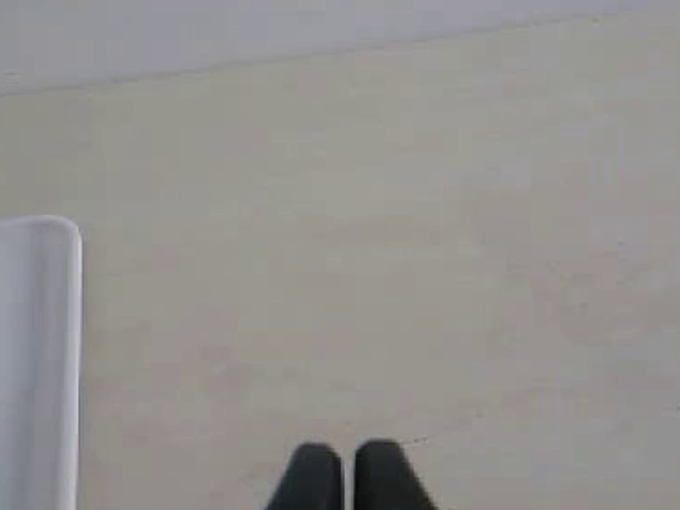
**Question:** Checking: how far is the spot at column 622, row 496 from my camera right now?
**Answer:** 30.7 cm.

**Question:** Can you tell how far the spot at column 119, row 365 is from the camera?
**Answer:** 39.2 cm.

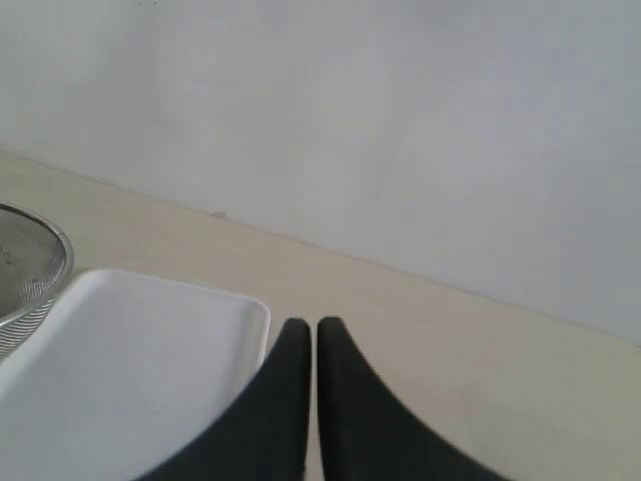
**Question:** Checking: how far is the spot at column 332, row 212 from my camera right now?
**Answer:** 66.7 cm.

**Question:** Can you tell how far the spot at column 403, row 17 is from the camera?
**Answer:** 55.2 cm.

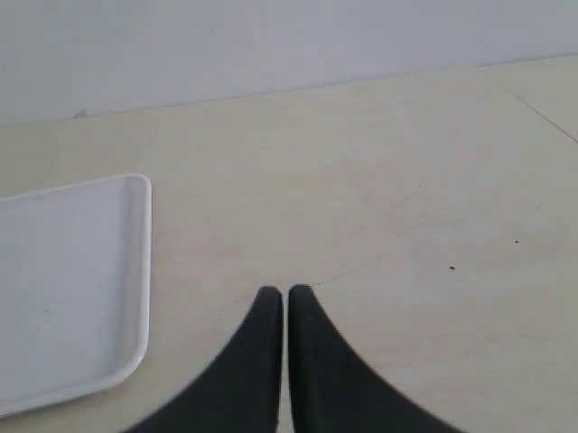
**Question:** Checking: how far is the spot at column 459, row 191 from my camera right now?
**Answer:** 41.7 cm.

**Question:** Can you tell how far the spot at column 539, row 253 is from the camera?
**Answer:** 34.5 cm.

